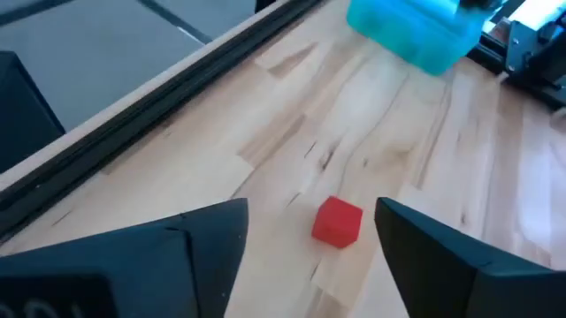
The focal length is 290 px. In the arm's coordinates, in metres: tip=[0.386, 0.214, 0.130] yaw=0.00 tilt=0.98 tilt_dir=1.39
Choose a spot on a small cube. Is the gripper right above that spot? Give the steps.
Small cube: pixel (337, 221)
Going straight down, the gripper lands at: (254, 285)
Offset right in the picture ≈ 0.060 m
Offset up in the picture ≈ 0.047 m
Picture right, in the arm's axes = (cos(yaw), sin(yaw)) = (cos(0.00), sin(0.00)) = (1.000, 0.000)
Picture up, in the arm's axes = (-sin(yaw), cos(yaw)) = (0.000, 1.000)
Move = offset right × picture right + offset up × picture up = 0.060 × (1.000, 0.000) + 0.047 × (0.000, 1.000) = (0.060, 0.047) m
Target = tip + move = (0.386, 0.214) + (0.060, 0.047) = (0.446, 0.261) m
Length of the move = √(0.060² + 0.047²) = 0.076 m
Lined up (within 0.02 m)? 0.076 ≥ 0.02, so no
